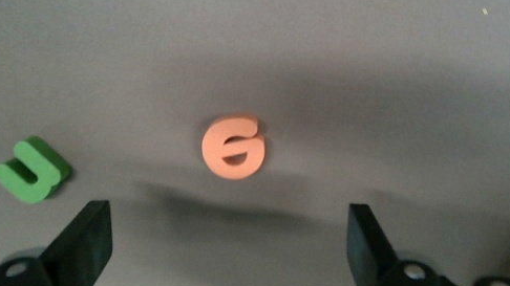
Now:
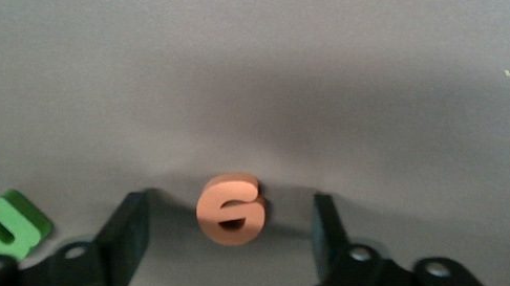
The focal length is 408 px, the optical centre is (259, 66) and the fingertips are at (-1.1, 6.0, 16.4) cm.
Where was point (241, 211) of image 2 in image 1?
[243, 146]
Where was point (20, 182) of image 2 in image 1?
[41, 128]
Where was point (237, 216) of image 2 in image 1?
[239, 151]
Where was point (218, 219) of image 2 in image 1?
[222, 154]
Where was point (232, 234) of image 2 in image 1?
[235, 168]
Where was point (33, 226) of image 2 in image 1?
[54, 168]
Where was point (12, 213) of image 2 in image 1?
[34, 155]
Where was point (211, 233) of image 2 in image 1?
[215, 167]
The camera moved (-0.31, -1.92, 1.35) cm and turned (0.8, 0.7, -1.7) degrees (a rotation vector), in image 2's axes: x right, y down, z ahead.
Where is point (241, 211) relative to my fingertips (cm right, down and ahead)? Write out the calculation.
In image 1: (243, 146)
Lens distortion: small
Corrected for the turn = (243, 146) rotated by (-0.8, -0.7, 1.7) degrees = (235, 151)
Shift in y = 151 - 211 = -60 px
Pixels from centre = 151 - 66 = 85 px
Depth = (focal length * move down - pixels from centre * move ahead) / shift = (408 * (-1.92) - 85 * 1.35) / (-60) = (-783.36 - 114.75) / (-60) = -898.11 / (-60) = 15.0 cm
Right of the camera = (x - centre x) * depth / focal length = (241 - 259) * 15.0 / 408 = -0.7 cm
Down from the camera = (y - centre y) * depth / focal length = (211 - 66) * 15.0 / 408 = 5.3 cm
From the fingertips = (right, down, depth) - fingertips = (-0.7, 5.3, 15.0) - (-1.1, 6.0, 16.4) = (0.4, -0.7, -1.4) cm
Would closing now pinch that exact spot? yes
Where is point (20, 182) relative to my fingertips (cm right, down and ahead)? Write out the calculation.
In image 1: (41, 128)
Lens distortion: small
Corrected for the turn = (41, 128) rotated by (-0.8, -0.7, 1.7) degrees = (32, 128)
Shift in y = 128 - 182 = -54 px
Pixels from centre = 128 - 66 = 62 px
Depth = (focal length * move down - pixels from centre * move ahead) / shift = (408 * (-1.92) - 62 * 1.35) / (-54) = (-783.36 - 83.7) / (-54) = -867.06 / (-54) = 16.1 cm
Right of the camera: about -9.6 cm
Down from the camera: about 4.7 cm
From the fingertips = (right, down, depth) - fingertips = (-9.6, 4.7, 16.1) - (-1.1, 6.0, 16.4) = (-8.5, -1.3, -0.3) cm
Would closing now pinch that exact spot? no
